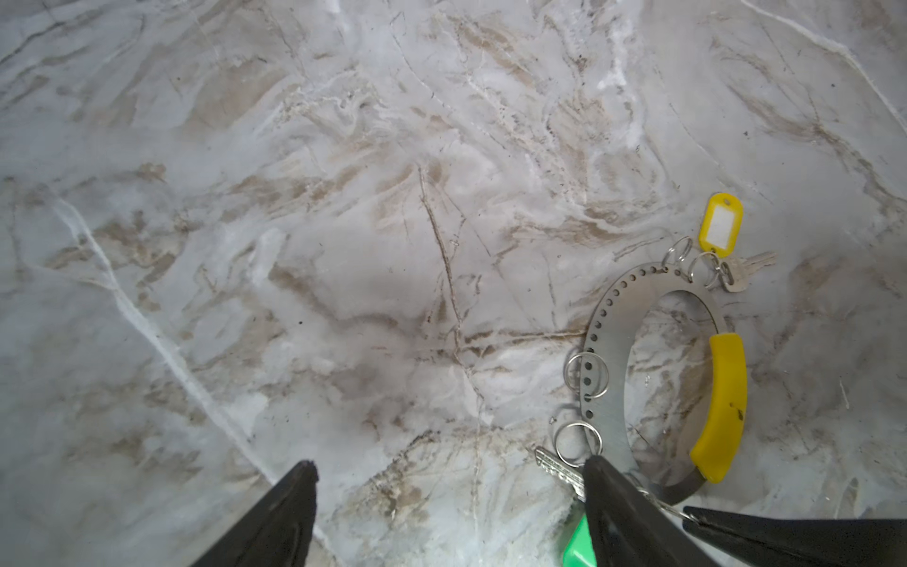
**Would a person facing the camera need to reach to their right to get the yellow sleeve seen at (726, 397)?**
no

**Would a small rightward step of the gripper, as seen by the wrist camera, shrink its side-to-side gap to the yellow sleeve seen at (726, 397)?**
yes

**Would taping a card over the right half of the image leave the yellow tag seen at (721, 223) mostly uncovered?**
no

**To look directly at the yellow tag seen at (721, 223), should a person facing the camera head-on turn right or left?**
left

